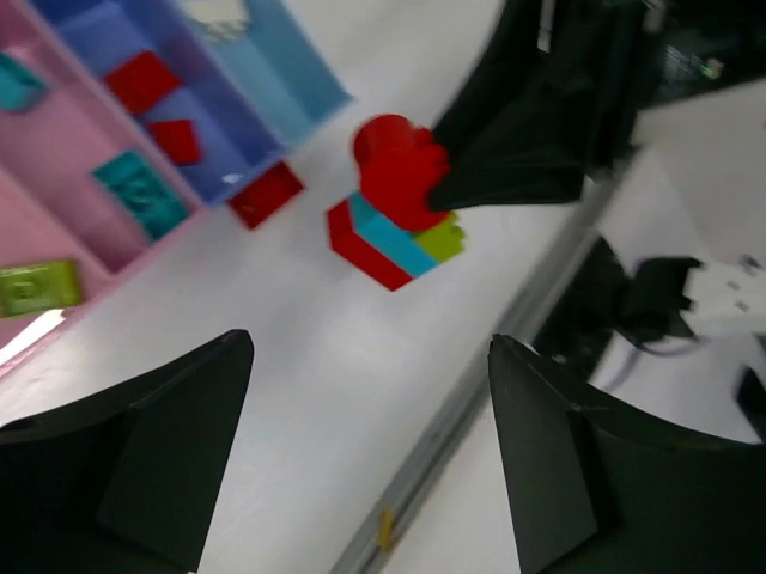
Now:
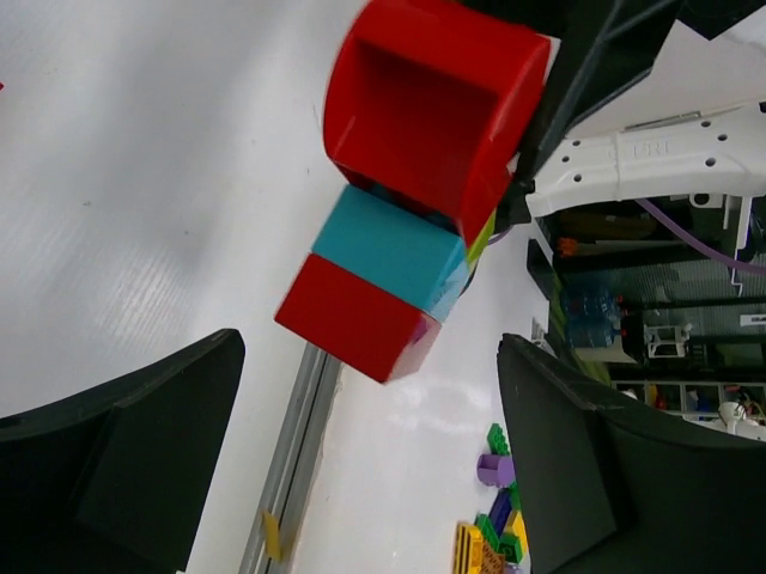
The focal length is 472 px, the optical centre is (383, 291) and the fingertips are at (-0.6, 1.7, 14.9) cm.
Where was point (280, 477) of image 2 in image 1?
[407, 484]
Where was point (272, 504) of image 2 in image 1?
[394, 503]
